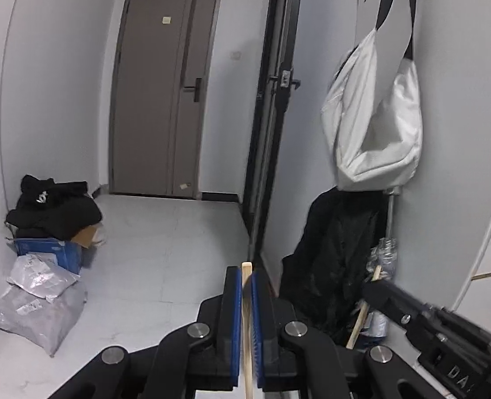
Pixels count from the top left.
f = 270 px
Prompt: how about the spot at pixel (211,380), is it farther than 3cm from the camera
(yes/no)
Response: yes

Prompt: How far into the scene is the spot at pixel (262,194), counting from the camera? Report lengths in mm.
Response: Looks like 1028mm.

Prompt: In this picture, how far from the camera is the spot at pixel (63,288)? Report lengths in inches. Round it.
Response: The camera is 36in from the spot at pixel (63,288).

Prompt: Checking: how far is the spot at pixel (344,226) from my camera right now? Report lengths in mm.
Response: The depth is 492mm.

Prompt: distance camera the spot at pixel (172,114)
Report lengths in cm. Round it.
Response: It's 226cm away.

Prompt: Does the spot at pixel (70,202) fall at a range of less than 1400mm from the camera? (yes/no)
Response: yes

